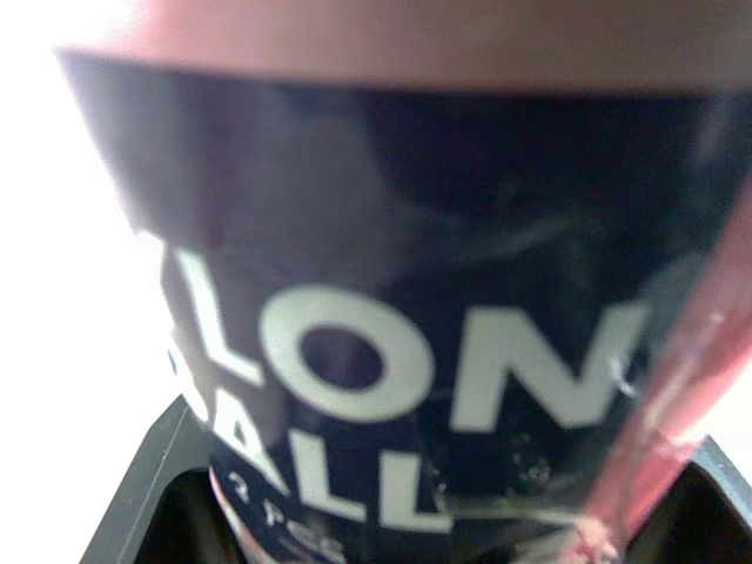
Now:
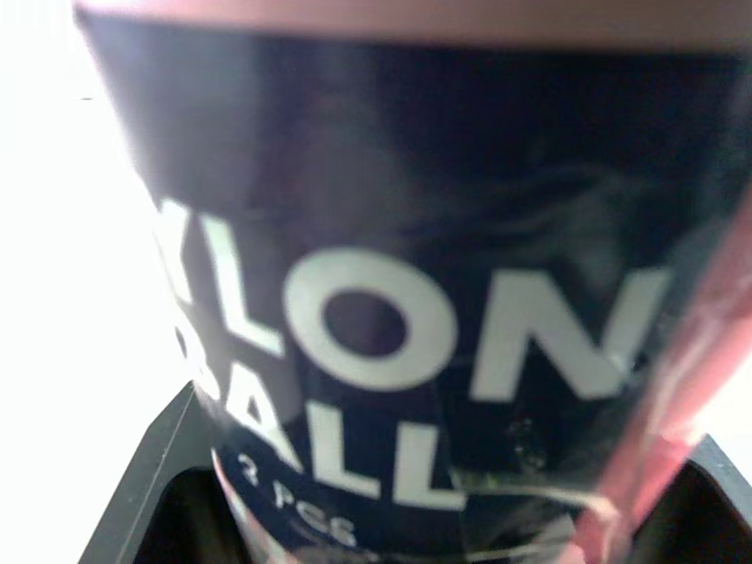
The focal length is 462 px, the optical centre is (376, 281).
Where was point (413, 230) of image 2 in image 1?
moved
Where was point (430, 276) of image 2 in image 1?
moved
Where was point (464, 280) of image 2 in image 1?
moved
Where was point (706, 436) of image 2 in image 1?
on the gripper
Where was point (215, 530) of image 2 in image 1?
on the gripper
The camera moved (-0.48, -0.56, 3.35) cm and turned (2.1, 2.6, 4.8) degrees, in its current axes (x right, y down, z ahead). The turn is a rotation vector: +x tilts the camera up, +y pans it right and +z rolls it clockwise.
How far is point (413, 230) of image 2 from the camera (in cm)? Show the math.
In image 1: it moved, so can't triangulate
Estimated depth ≈ 3.9 cm
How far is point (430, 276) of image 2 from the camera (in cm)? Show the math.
In image 1: it moved, so can't triangulate
Estimated depth ≈ 4.1 cm
